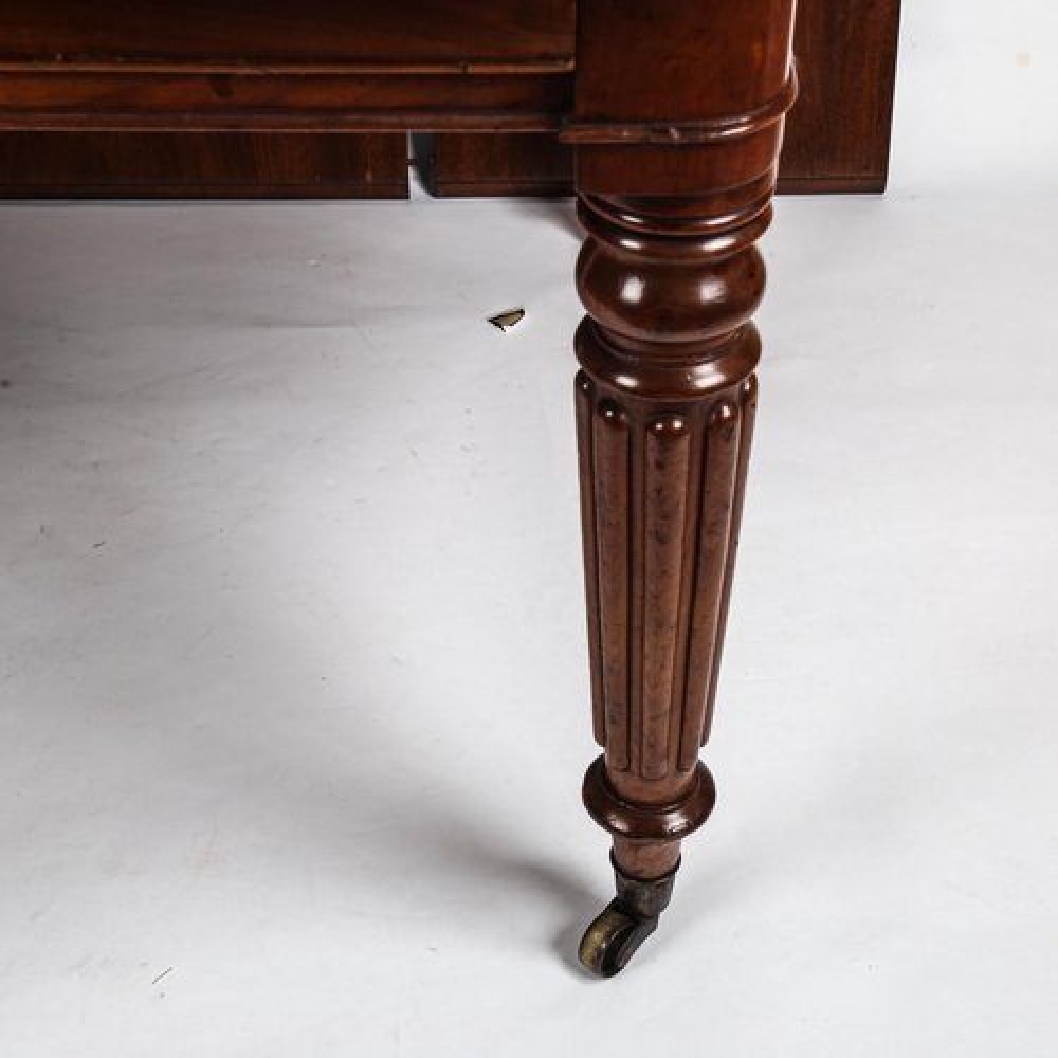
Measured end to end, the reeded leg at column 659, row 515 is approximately 0.45 meters.
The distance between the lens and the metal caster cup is 1.66 meters.
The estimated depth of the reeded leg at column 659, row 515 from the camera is 1.38 meters.
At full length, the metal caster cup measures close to 0.10 meters.
